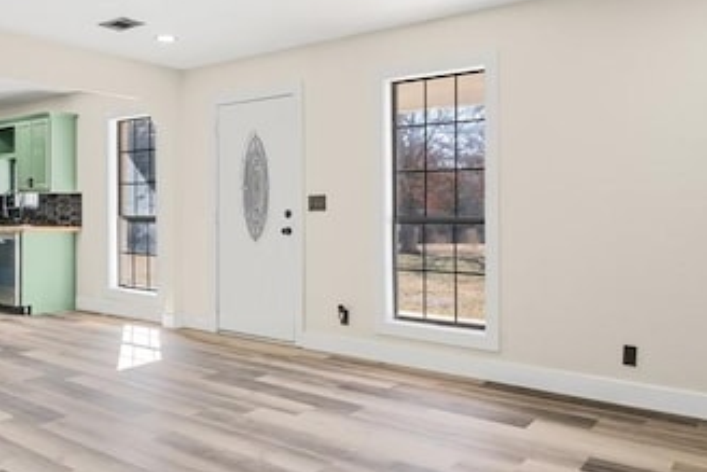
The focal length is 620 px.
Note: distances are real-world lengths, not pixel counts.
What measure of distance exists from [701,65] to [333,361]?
305 centimetres

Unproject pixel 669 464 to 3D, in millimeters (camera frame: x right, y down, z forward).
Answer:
(1399, 1010, 2822)

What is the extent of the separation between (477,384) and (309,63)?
278cm

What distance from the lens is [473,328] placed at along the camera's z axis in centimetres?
438

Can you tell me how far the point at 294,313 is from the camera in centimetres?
517

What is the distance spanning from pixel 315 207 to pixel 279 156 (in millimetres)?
604

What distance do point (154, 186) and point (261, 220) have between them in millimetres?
1754

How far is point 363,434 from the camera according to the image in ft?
10.4

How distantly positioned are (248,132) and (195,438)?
300cm

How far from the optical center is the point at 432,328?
443 centimetres

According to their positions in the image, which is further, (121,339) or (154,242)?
(154,242)

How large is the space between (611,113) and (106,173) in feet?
17.0

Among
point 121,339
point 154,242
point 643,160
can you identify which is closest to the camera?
point 643,160

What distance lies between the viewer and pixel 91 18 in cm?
422

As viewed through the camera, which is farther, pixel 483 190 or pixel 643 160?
pixel 483 190

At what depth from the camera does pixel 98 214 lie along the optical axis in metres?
6.78

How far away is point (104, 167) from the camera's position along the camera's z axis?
6707 millimetres

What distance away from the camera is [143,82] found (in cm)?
557

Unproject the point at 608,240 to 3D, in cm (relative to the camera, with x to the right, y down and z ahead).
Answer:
(150, 2, 371)

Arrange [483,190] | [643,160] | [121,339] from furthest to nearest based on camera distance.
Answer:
[121,339]
[483,190]
[643,160]

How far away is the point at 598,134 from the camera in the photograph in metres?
3.72

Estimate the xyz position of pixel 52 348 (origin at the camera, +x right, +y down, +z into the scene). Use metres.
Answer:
(-2.46, 0.91, 5.04)

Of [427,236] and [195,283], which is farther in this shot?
[195,283]
